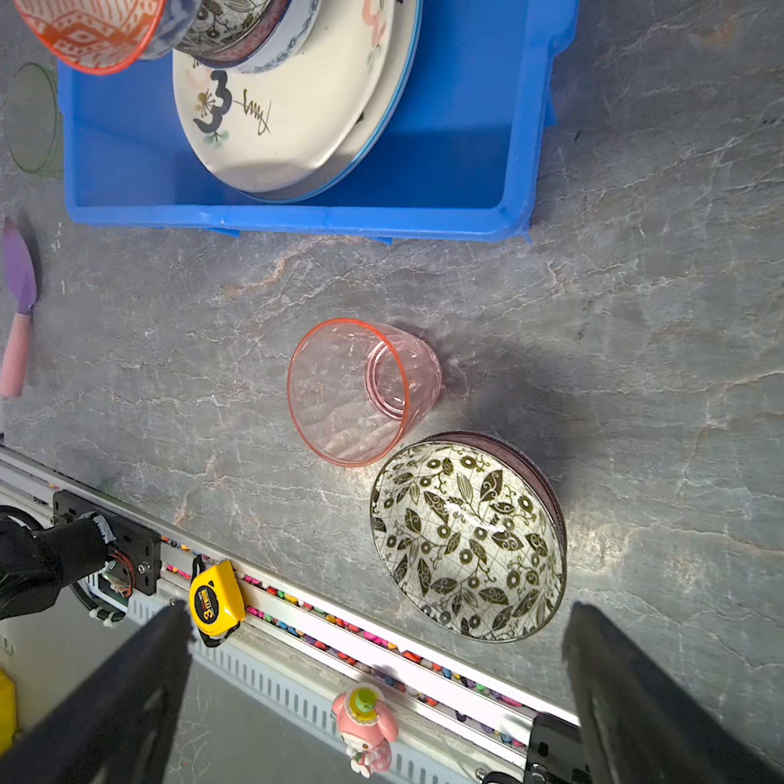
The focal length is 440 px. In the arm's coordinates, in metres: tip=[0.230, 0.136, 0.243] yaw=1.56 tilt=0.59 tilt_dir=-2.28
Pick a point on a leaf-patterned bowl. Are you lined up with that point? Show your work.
Leaf-patterned bowl: at (468, 528)
Spot straight below the gripper: (507, 453)
Offset right in the image ≈ -0.034 m
Offset up in the image ≈ -0.065 m
Image right, in the arm's axes = (cos(yaw), sin(yaw)) = (cos(1.56), sin(1.56)) = (0.011, 1.000)
Image up, in the arm's axes = (-sin(yaw), cos(yaw)) = (-1.000, 0.011)
Move = offset right × image right + offset up × image up = -0.034 × (0.011, 1.000) + (-0.065) × (-1.000, 0.011) = (0.065, -0.035) m
Goal = tip + move = (0.230, 0.136) + (0.065, -0.035) = (0.295, 0.101) m
Distance to move = √(0.065² + (-0.035)²) = 0.074 m
Lined up (within 0.02 m)? 0.074 ≥ 0.02, so no
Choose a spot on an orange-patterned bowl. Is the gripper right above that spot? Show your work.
Orange-patterned bowl: at (96, 34)
Spot straight below the gripper: (507, 453)
Offset right in the image ≈ -0.188 m
Offset up in the image ≈ 0.197 m
Image right, in the arm's axes = (cos(yaw), sin(yaw)) = (cos(1.56), sin(1.56)) = (0.011, 1.000)
Image up, in the arm's axes = (-sin(yaw), cos(yaw)) = (-1.000, 0.011)
Move = offset right × image right + offset up × image up = -0.188 × (0.011, 1.000) + 0.197 × (-1.000, 0.011) = (-0.199, -0.186) m
Goal = tip + move = (0.230, 0.136) + (-0.199, -0.186) = (0.031, -0.050) m
Distance to move = √((-0.199)² + (-0.186)²) = 0.272 m
Lined up (within 0.02 m)? 0.272 ≥ 0.02, so no
